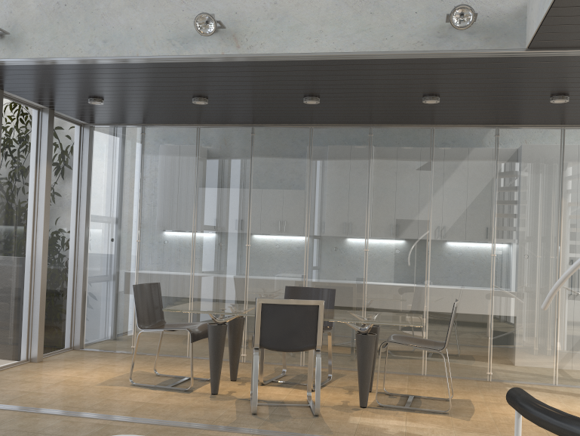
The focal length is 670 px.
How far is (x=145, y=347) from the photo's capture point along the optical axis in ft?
25.4

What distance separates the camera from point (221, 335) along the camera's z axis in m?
5.84

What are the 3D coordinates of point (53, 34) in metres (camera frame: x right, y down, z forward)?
(-1.81, -1.40, 5.12)

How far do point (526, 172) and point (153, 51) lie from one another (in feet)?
13.6

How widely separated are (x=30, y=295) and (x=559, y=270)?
18.2 feet

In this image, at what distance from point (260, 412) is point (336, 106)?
2962 mm

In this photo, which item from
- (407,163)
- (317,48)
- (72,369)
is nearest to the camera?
(317,48)

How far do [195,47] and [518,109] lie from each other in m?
3.18

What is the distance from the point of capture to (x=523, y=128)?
715cm

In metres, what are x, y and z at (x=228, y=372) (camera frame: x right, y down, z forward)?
(-0.63, 1.60, 6.89)

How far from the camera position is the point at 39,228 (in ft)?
23.2

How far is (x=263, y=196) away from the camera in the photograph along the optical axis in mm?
7572

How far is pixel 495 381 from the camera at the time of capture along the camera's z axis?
276 inches

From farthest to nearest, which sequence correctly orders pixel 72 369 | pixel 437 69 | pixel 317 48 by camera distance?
pixel 72 369 → pixel 437 69 → pixel 317 48

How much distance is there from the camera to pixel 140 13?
4.99 m

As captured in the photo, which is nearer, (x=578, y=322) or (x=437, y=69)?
(x=437, y=69)

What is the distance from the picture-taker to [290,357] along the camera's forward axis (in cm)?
746

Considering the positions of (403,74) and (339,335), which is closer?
(403,74)

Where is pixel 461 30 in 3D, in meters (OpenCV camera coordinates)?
(1.16, -1.26, 4.56)

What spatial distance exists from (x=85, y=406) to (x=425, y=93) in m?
3.83

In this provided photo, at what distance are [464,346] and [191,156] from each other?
3.70m

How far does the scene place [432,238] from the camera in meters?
7.25

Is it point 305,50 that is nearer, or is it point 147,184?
point 305,50
